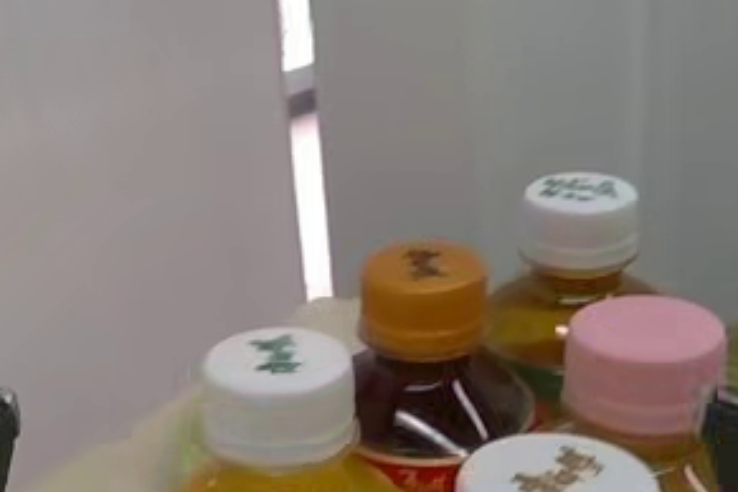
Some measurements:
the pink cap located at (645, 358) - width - 3.1 cm
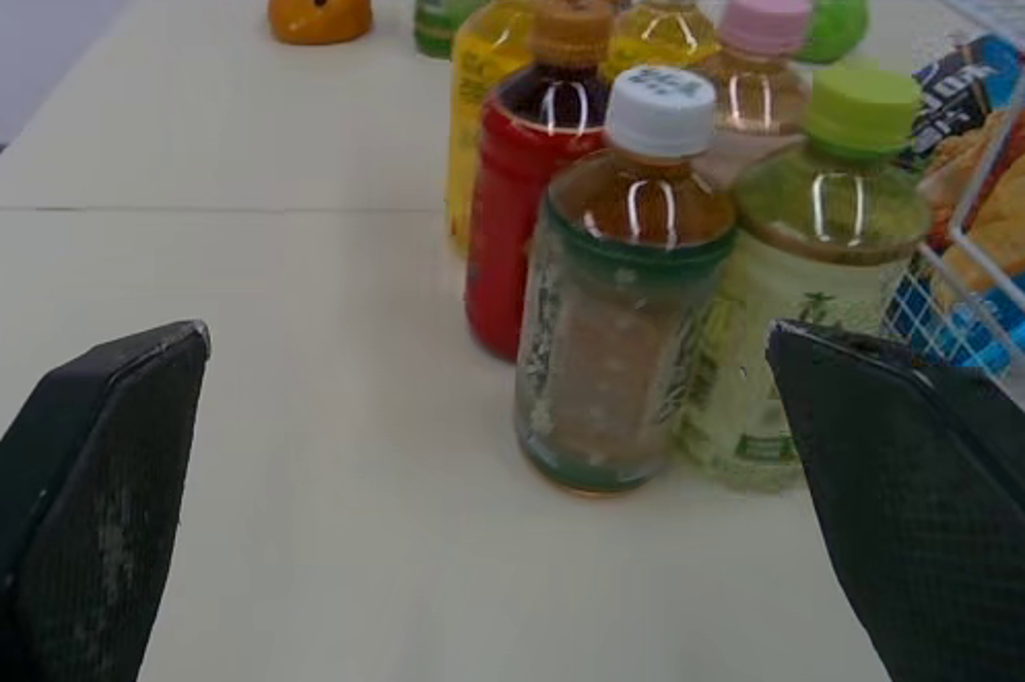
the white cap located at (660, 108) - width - 3.0 cm
